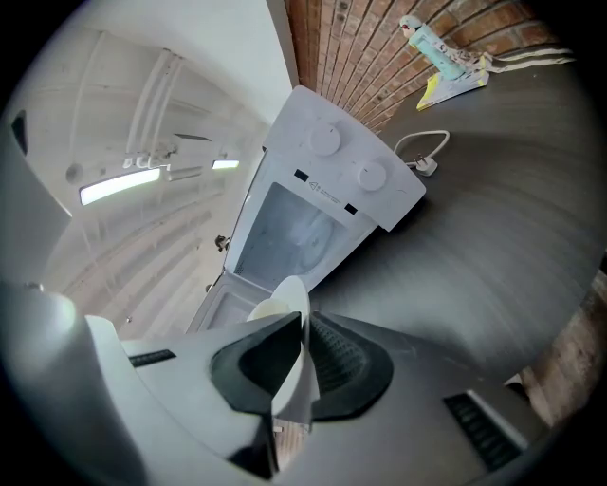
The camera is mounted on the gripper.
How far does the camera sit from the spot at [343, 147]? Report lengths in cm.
16.3cm from the camera.
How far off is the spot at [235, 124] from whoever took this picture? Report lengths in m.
2.722m.
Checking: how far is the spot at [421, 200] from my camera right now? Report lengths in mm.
Approximately 207mm.
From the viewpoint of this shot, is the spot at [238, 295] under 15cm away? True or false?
False
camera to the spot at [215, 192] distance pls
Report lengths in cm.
The spot at [215, 192] sits about 428.2cm away.
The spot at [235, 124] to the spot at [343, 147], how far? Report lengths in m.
Straight line: 4.179m.
